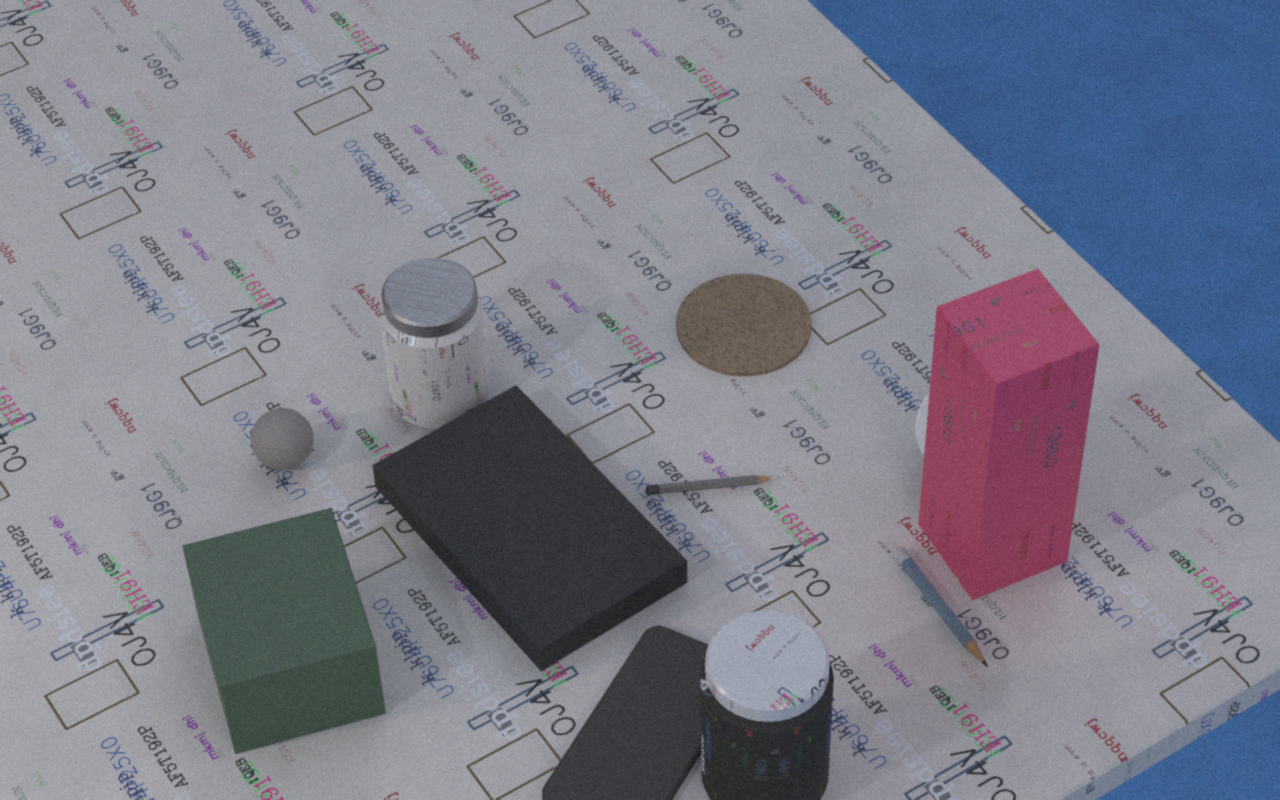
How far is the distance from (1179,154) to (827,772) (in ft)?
5.332

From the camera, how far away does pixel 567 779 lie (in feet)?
5.825

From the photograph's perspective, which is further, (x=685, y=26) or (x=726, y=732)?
(x=685, y=26)

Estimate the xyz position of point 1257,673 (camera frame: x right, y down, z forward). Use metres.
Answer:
(0.396, 0.175, 1.829)

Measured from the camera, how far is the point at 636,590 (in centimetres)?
185.2

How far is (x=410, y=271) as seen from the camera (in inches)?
76.03

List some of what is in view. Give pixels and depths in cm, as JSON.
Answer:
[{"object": "jar", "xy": [434, 341], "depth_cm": 191.1}, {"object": "pencil", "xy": [938, 603], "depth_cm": 186.0}]

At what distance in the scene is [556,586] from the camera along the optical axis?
1.855 m

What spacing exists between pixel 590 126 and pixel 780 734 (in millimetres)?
656

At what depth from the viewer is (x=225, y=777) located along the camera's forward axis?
5.878 ft

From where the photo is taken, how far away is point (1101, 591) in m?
1.875

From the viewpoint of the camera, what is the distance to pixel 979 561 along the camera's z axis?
72.51 inches

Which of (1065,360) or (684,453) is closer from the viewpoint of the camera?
(1065,360)

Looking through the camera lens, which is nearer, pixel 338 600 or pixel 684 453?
pixel 338 600

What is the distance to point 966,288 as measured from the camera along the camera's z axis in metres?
2.060

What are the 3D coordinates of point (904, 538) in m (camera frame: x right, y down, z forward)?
(0.177, 0.093, 1.908)

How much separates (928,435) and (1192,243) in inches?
53.83

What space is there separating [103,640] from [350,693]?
18.5 cm
